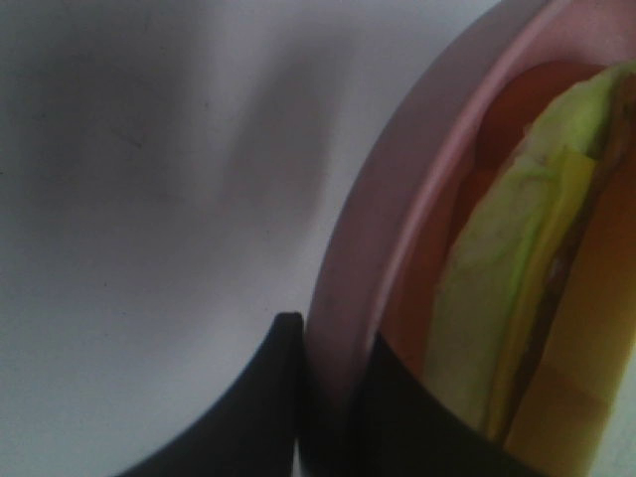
* **deeper object, pixel (x=261, y=188) vs pixel (x=416, y=423):** pixel (x=261, y=188)
* **pixel (x=280, y=266) depth value:** 239 mm
* **pixel (x=280, y=266) to pixel (x=477, y=145) straight line:** 135 mm
* **pixel (x=563, y=177) depth:** 119 mm
* **pixel (x=371, y=211)-to-pixel (x=519, y=283) depth gap:** 35 mm
* **Euclidean pixel (x=371, y=211)–pixel (x=261, y=188):** 142 mm
